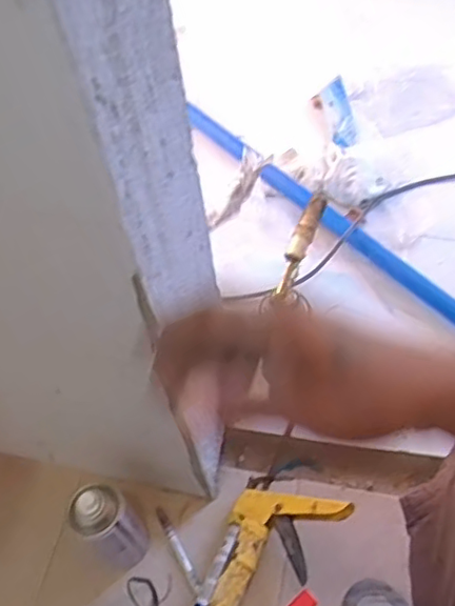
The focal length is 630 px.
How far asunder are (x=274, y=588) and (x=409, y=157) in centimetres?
77.8

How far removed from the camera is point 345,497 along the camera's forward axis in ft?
2.74

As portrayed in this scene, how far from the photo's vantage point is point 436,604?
1.656 feet

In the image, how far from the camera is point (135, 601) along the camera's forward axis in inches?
30.89

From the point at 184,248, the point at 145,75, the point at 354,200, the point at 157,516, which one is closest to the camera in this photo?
the point at 145,75

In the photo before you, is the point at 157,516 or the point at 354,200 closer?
the point at 157,516

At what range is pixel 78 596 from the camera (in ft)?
2.64

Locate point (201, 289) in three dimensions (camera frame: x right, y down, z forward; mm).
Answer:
(-25, -13, 626)

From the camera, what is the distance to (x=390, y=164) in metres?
1.14

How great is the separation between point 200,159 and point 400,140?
384 millimetres

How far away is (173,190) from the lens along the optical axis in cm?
50.5

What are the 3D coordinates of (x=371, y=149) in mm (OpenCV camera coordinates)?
(267, -285, 1154)

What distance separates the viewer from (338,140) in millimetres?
1168

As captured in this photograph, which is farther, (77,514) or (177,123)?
(77,514)

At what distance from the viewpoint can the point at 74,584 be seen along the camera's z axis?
809 mm

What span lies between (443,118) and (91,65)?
3.417ft

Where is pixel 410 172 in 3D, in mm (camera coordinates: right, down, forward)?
(336, -242, 1144)

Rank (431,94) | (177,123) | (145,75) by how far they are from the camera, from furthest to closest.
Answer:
(431,94) → (177,123) → (145,75)

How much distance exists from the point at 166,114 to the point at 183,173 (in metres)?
0.07

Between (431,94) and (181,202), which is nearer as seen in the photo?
(181,202)

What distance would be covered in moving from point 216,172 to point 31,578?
73.7 cm

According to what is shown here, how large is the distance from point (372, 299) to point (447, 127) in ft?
1.55

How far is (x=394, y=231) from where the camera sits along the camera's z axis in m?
1.02
